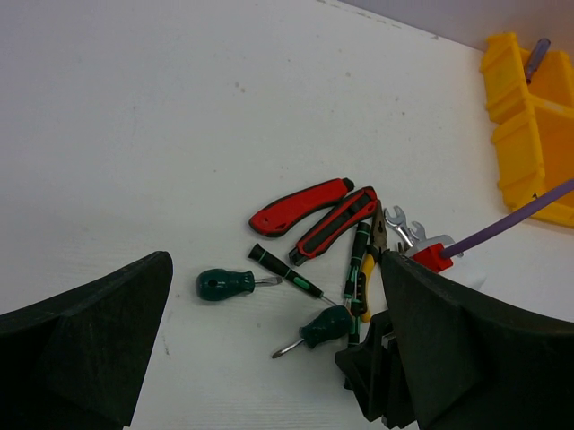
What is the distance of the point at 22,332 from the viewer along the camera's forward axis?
0.220 ft

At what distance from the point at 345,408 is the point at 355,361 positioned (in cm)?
9.6

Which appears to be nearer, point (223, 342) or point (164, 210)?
point (223, 342)

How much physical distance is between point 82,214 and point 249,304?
0.654 ft

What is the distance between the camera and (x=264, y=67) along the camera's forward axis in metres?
0.497

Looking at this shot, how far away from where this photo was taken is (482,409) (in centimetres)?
7.6

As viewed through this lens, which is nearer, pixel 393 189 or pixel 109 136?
pixel 109 136

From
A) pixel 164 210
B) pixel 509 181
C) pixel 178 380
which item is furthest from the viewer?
pixel 509 181

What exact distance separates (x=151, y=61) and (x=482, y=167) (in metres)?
0.522

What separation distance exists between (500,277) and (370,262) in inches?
8.62

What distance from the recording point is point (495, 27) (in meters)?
0.631

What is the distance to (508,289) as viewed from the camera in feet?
1.649

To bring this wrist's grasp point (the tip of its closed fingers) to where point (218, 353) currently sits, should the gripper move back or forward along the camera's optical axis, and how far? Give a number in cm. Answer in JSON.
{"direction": "forward", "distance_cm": 20.9}

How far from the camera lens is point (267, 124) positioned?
0.468 metres

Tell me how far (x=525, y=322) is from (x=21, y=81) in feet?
1.641

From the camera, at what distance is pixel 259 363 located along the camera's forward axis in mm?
368

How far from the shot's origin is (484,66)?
0.647 meters

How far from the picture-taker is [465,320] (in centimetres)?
8.0

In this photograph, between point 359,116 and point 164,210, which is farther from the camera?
point 359,116

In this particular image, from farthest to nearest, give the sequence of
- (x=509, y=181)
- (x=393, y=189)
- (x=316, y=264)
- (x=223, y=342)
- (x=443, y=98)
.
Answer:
(x=443, y=98) > (x=509, y=181) > (x=393, y=189) > (x=316, y=264) > (x=223, y=342)

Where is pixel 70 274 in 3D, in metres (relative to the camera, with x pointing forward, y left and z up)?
(0.340, 0.214, -0.053)

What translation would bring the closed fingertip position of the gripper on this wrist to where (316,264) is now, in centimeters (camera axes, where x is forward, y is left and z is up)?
(27.4, -3.8, -3.7)

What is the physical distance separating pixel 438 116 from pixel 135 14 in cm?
47.7

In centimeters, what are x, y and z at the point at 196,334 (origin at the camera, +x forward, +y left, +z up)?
(35.8, 9.5, -11.7)

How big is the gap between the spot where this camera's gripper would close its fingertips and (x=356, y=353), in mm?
206

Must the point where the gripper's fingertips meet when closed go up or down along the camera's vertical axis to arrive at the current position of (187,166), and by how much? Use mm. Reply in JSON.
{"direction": "up", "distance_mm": 80}

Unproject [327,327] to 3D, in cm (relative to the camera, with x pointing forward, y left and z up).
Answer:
(37.4, -4.1, -11.5)
